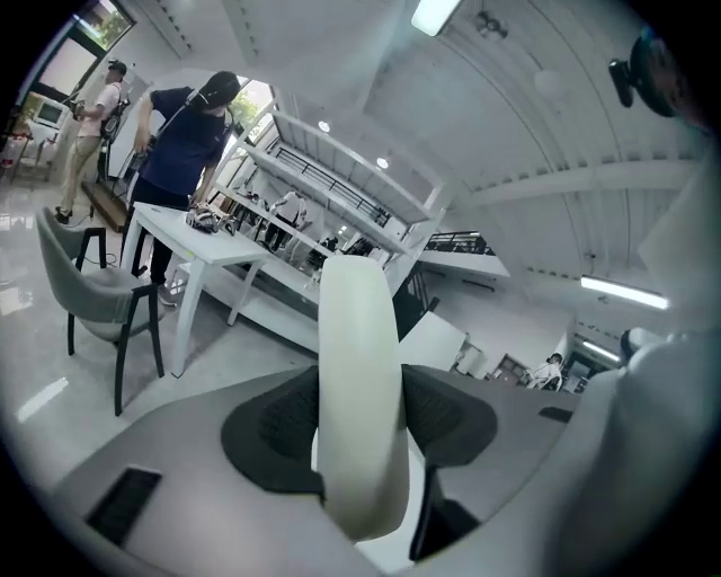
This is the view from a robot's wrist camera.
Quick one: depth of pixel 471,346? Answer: 386.2 cm.
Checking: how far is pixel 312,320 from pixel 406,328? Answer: My estimate is 115.7 cm.
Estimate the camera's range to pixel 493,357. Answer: The depth is 346.1 cm.
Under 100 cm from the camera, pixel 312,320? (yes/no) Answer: no
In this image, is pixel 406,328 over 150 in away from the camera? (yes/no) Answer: no
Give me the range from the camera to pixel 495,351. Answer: Looks like 352.2 cm.
